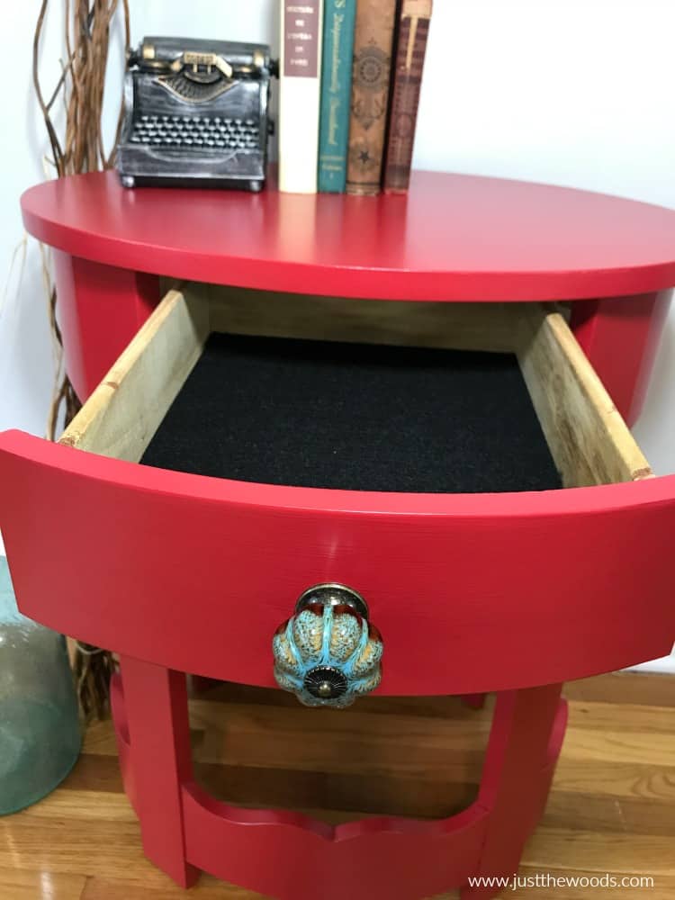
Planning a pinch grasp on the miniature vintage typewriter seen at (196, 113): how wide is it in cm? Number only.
14.6
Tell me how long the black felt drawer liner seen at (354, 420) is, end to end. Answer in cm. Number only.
28.1
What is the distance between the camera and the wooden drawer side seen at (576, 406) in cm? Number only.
73.5
